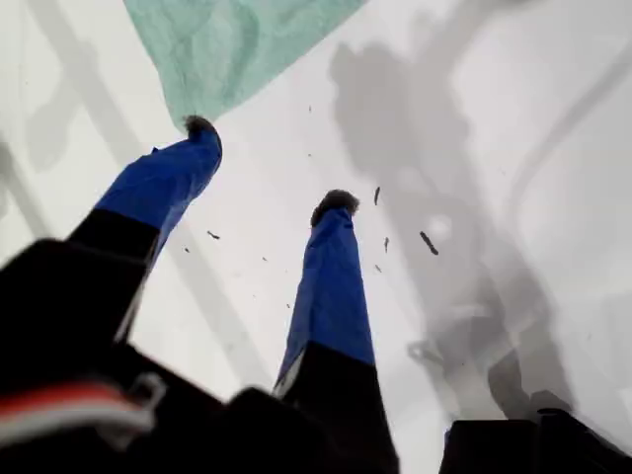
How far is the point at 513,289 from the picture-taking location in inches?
10.31

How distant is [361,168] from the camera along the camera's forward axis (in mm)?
280

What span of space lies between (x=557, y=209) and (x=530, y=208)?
0.47 inches

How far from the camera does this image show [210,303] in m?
0.365

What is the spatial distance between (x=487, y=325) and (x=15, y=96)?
15.37 inches

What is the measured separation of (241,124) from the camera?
30.7cm

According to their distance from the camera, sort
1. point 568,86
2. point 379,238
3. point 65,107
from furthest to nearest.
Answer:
point 65,107
point 379,238
point 568,86

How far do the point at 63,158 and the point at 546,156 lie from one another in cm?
34.6

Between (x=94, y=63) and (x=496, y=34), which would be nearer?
(x=496, y=34)

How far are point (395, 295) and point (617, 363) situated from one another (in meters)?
0.118

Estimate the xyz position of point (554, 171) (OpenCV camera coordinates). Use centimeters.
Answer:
(11.7, -3.2, 23.6)

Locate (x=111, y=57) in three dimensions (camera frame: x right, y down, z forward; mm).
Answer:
(-139, -124, 336)

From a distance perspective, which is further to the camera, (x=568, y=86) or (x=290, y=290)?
(x=290, y=290)

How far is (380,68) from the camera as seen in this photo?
0.259 metres

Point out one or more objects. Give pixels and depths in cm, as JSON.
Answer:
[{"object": "tshirt", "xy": [232, 43], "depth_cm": 29.2}]

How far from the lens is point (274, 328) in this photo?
0.345 metres

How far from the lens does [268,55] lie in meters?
0.284

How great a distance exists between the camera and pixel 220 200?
0.333 m
